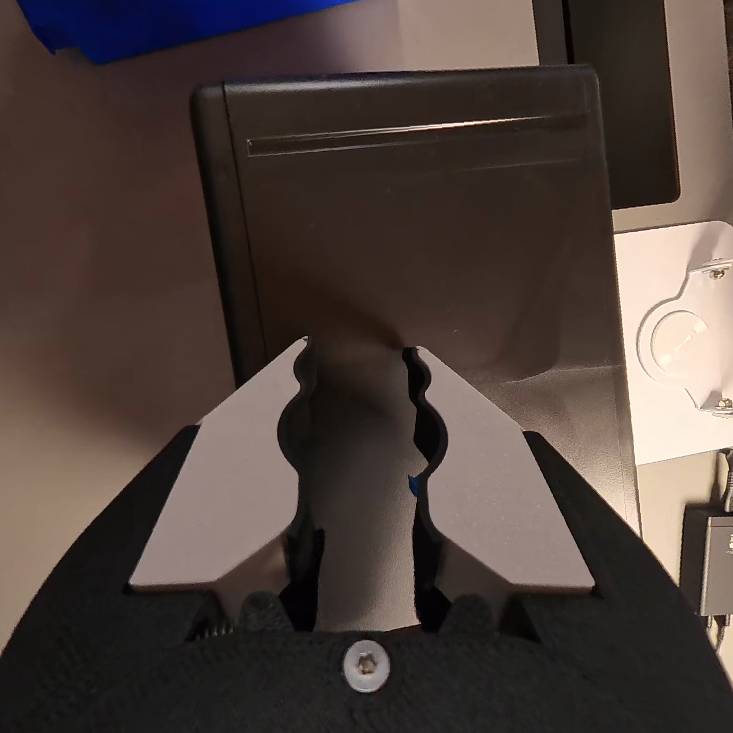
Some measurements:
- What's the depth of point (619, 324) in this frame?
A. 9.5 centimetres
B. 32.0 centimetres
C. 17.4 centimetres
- C.
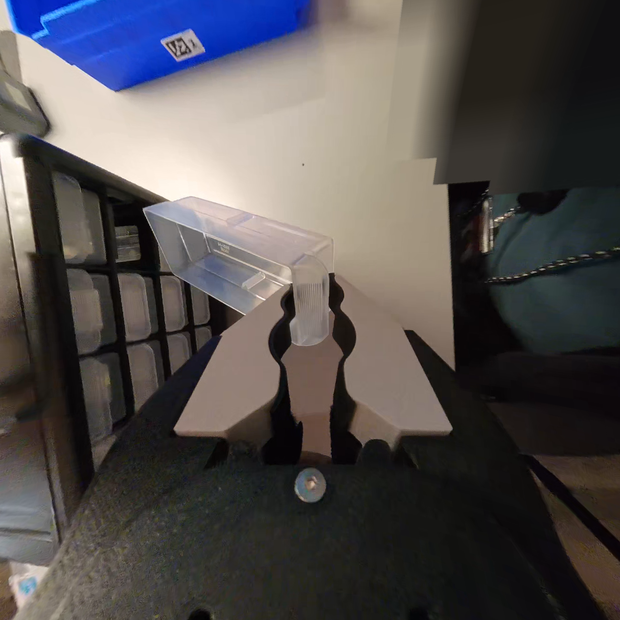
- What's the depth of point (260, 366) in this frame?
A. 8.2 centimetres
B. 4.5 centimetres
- A.
